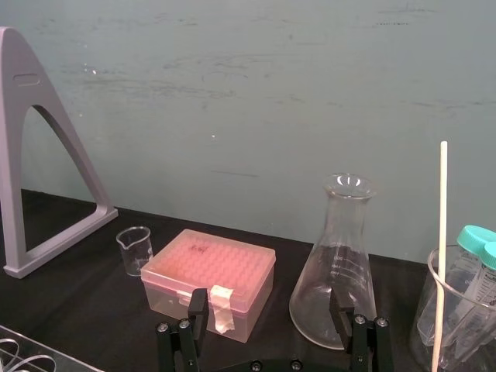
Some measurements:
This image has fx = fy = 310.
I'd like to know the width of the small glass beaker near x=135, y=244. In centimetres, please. 3.3 cm.
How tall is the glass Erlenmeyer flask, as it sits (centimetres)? 14.8 cm.
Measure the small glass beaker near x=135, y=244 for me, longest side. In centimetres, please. 5.9 cm.
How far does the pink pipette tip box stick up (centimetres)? 5.6 cm.
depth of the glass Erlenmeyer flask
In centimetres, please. 25.6 cm.
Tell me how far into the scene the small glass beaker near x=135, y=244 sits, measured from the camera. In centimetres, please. 34.9 cm.
